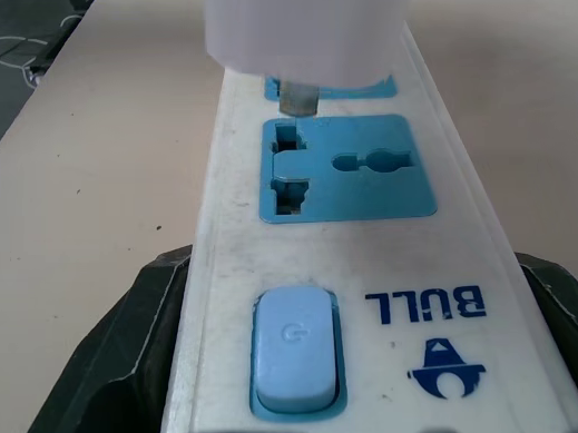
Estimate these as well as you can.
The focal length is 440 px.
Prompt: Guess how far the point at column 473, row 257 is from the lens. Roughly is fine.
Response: 7 centimetres

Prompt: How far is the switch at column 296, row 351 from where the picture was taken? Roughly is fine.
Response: 6 centimetres

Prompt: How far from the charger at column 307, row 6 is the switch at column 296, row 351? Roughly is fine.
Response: 5 centimetres

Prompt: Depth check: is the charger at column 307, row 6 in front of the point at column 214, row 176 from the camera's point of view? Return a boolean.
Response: true

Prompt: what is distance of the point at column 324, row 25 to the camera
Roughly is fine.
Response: 6 centimetres

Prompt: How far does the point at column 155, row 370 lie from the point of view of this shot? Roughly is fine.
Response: 6 centimetres

